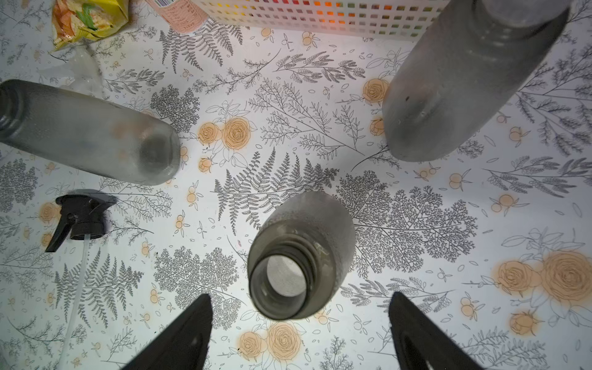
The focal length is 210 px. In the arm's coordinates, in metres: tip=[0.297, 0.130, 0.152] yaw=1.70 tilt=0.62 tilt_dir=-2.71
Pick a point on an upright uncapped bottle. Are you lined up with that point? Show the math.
Upright uncapped bottle: pixel (301, 262)
Where the gripper would land if lowered vertically: (300, 304)
Offset right in the image ≈ 0.004 m
Offset up in the image ≈ 0.020 m
Image right, in the arm's axes = (cos(yaw), sin(yaw)) = (cos(1.70), sin(1.70)) = (-0.129, 0.992)
Image up, in the arm's axes = (-sin(yaw), cos(yaw)) = (-0.992, -0.129)
Move = offset right × image right + offset up × image up = 0.004 × (-0.129, 0.992) + 0.020 × (-0.992, -0.129) = (-0.020, 0.001) m
Goal = tip + move = (0.297, 0.130) + (-0.020, 0.001) = (0.277, 0.131) m
Distance to move = √((-0.020)² + 0.001²) = 0.02002 m
Lined up (within 0.02 m)? 0.02002 ≥ 0.02, so no
